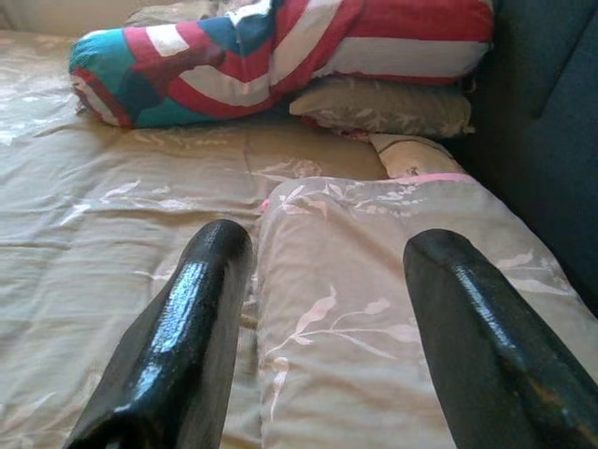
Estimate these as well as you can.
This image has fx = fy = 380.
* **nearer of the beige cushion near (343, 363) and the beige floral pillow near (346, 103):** The beige cushion
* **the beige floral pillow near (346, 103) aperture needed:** 11.0 cm
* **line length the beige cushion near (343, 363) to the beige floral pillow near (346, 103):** 61.2 cm
